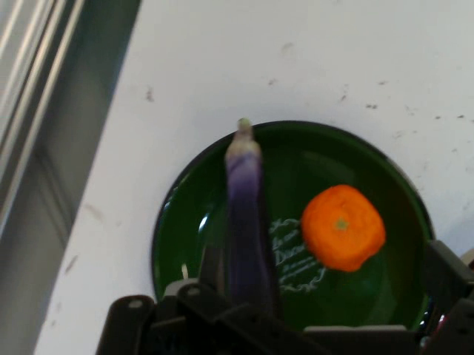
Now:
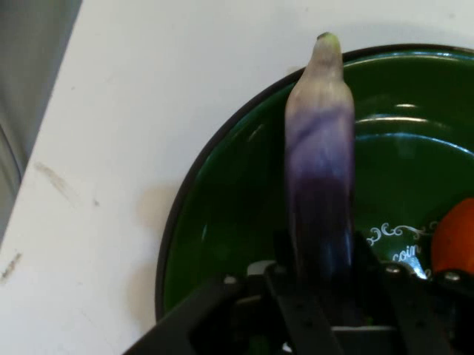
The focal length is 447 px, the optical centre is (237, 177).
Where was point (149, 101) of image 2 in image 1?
[147, 163]
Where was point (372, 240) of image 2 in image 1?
[272, 229]
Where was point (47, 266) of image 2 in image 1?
[91, 263]
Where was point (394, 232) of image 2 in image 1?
[284, 223]
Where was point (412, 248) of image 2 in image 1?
[294, 231]
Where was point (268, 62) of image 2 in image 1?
[213, 135]
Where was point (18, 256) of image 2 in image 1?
[75, 257]
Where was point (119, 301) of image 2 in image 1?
[133, 279]
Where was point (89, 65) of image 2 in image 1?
[114, 146]
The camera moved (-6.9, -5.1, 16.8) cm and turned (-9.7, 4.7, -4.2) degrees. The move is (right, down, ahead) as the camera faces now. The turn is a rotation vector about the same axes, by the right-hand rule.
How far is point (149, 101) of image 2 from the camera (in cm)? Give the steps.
Same point in image 1: (147, 163)
Lens distortion: small
Without the rotation = (147, 163) rotated by (9.7, -4.7, 4.2) degrees = (110, 77)
Parallax in x = 110 - 149 = -39 px
Pixels from centre = 110 - 237 = -127 px
Depth = (focal length * move right - pixels from centre * move ahead) / parallax = (447 * (-6.9) - (-127) * 16.8) / (-39) = (-3084.3 - (-2133.6)) / (-39) = -950.7 / (-39) = 24.4 cm
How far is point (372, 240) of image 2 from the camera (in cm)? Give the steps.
Same point in image 1: (272, 229)
Lens distortion: small
Without the rotation = (272, 229) rotated by (9.7, -4.7, 4.2) degrees = (234, 154)
Parallax in x = 234 - 372 = -138 px
Pixels from centre = 234 - 237 = -3 px
Depth = (focal length * move right - pixels from centre * move ahead) / parallax = (447 * (-6.9) - (-3) * 16.8) / (-138) = (-3084.3 - (-50.4)) / (-138) = -3033.9 / (-138) = 22.0 cm
